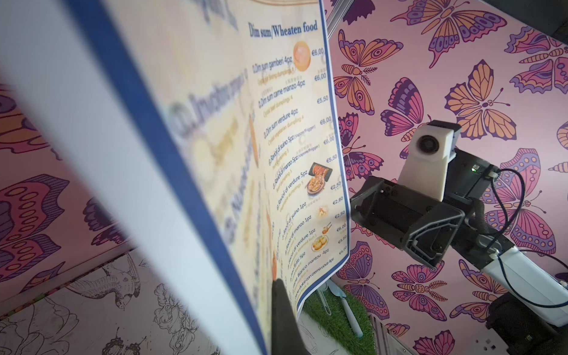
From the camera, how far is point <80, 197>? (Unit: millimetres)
approximately 310 millimetres
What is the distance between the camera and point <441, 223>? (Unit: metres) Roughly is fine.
approximately 0.22 metres
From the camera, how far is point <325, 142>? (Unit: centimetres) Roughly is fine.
approximately 17 centimetres
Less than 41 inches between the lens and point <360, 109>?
yes
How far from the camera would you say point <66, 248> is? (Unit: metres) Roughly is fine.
approximately 0.34 metres
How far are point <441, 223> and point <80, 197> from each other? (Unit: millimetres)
approximately 500 millimetres
